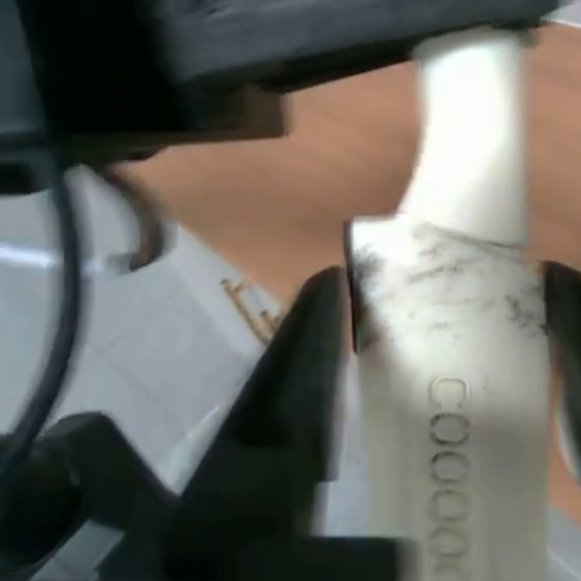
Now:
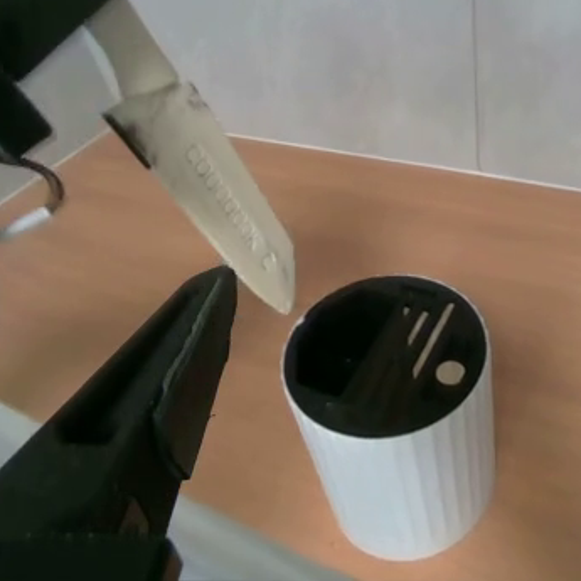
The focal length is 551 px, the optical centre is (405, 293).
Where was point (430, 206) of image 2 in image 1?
out of view
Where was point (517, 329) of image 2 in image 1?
out of view
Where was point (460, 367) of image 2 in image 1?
out of view
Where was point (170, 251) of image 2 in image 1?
[375, 118]
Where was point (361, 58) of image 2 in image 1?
out of view
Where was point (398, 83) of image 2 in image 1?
out of view
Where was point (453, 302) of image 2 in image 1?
out of view
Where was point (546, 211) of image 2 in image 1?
out of view
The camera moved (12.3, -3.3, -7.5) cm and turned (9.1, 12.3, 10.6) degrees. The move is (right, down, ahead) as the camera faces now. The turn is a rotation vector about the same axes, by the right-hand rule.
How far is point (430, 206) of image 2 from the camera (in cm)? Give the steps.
Same point in image 1: out of view, so can't triangulate
Depth ≈ 84.6 cm
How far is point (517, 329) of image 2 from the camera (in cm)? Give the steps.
Same point in image 1: out of view, so can't triangulate
Depth ≈ 65.3 cm
